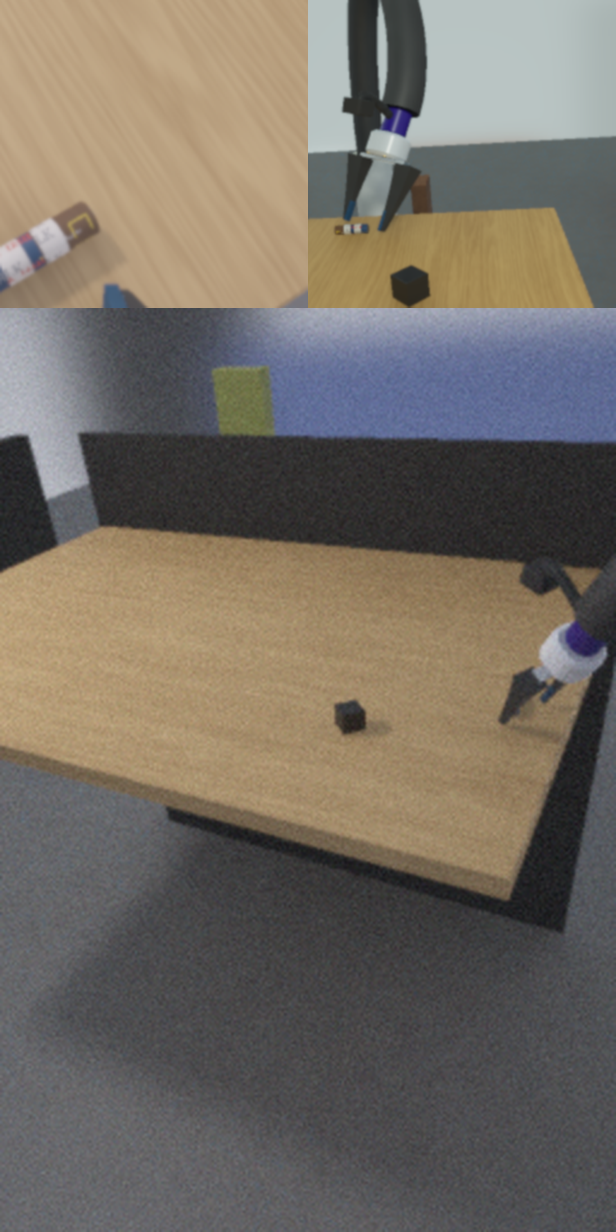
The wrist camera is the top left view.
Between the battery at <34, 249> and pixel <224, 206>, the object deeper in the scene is pixel <224, 206>.
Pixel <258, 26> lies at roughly 24.0 centimetres from the camera.
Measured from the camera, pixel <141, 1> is 22.4 centimetres away.
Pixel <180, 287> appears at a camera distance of 18.2 centimetres.
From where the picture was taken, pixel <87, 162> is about 18.7 centimetres away.
